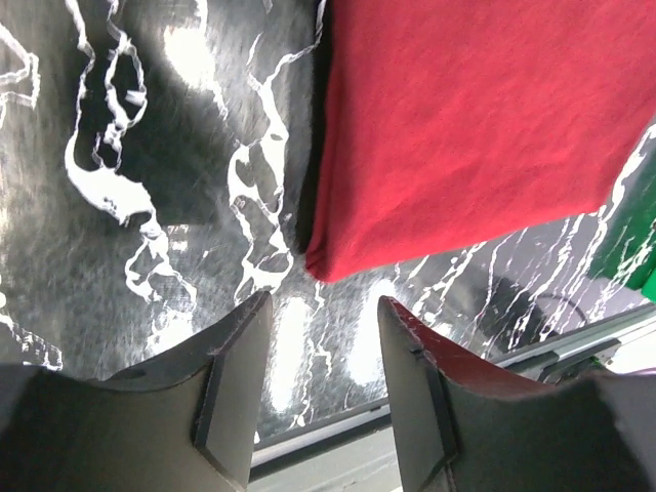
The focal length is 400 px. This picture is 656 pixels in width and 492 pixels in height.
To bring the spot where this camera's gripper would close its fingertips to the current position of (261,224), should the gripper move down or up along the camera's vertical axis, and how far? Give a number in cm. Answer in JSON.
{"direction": "up", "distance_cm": 3.0}

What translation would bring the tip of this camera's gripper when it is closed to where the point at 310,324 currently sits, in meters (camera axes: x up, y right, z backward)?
(-0.023, -0.009, -0.079)

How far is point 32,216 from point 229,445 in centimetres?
10.3

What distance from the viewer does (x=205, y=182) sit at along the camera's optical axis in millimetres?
156

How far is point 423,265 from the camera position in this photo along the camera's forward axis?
0.837 feet

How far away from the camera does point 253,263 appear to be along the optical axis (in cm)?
18.7

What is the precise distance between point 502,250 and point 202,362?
26.5 centimetres

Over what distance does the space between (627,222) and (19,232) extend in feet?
1.558

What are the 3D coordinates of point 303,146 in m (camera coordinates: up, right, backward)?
(0.044, -0.011, -0.169)

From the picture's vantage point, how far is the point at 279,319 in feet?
0.701

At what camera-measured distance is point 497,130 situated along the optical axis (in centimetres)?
20.2

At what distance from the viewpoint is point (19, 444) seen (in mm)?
34

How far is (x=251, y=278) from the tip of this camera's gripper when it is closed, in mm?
54

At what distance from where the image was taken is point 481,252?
0.923 ft

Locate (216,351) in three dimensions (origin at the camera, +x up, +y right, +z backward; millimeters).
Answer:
(-22, -25, -88)

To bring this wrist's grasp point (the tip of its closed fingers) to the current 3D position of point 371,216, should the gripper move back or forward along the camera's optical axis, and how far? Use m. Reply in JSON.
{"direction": "forward", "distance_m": 0.035}

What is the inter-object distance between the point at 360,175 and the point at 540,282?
0.263 meters

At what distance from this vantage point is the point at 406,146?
0.176 meters

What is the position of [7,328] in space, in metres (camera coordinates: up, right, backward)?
(-0.029, -0.118, -0.145)

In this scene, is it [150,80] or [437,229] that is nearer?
[150,80]

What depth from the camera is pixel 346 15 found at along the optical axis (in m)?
0.139

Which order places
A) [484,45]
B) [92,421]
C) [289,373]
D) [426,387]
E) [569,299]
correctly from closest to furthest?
[92,421]
[426,387]
[484,45]
[289,373]
[569,299]

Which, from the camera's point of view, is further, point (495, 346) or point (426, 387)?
point (495, 346)

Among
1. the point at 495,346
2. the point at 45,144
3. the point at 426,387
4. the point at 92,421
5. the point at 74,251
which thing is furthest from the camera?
the point at 495,346

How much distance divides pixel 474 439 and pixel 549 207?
25.0cm

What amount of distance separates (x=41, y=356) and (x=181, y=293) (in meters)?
0.058

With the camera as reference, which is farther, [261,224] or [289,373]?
[289,373]
